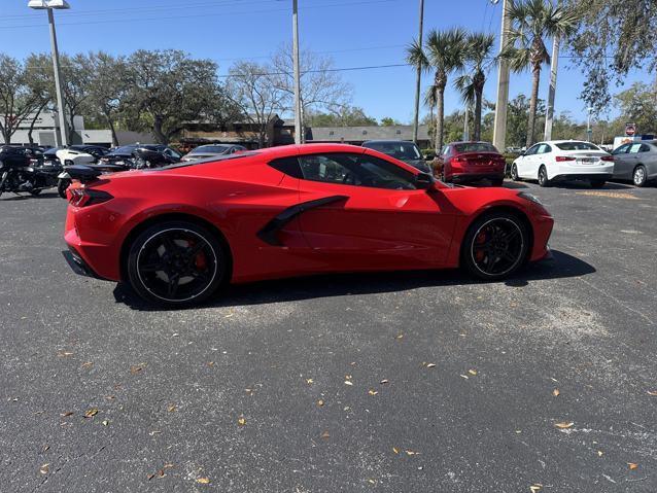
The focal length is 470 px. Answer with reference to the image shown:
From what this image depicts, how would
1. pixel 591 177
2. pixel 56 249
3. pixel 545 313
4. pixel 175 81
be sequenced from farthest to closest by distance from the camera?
pixel 175 81, pixel 591 177, pixel 56 249, pixel 545 313

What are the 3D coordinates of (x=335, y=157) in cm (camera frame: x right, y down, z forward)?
(6, -83, 438)

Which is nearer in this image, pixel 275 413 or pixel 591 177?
pixel 275 413

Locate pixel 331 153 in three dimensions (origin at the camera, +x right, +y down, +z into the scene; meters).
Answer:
(0.02, -0.87, 4.38)

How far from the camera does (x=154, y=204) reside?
12.6 feet

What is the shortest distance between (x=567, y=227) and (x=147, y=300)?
6.55 metres

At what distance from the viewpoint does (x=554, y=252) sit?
19.2 feet

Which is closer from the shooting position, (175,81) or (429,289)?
(429,289)

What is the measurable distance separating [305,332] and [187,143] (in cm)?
6167

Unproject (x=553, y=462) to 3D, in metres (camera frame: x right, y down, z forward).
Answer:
(1.04, 1.00, 2.15)

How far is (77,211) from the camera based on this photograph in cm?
388

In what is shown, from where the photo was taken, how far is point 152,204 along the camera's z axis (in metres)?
3.84

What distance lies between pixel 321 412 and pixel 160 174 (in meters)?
2.55

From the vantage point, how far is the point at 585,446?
7.44ft

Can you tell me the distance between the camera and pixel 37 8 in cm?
2292

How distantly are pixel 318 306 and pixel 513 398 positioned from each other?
1848mm

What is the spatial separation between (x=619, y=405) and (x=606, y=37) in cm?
1543

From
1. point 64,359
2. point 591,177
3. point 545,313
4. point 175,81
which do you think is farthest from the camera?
point 175,81

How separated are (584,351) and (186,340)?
9.23 ft

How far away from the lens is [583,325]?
3648 millimetres

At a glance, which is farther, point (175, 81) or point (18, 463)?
point (175, 81)

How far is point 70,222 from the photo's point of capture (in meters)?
4.05

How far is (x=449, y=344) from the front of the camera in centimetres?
333
